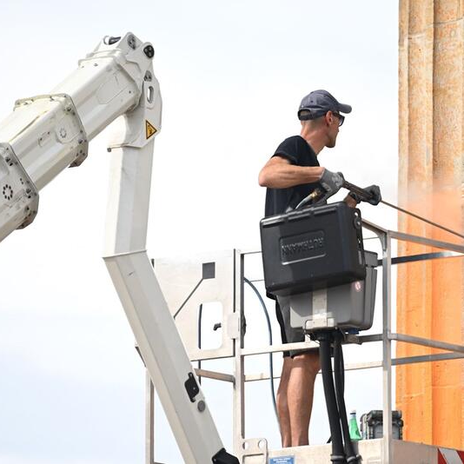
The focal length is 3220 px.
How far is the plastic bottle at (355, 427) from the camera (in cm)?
1996.9
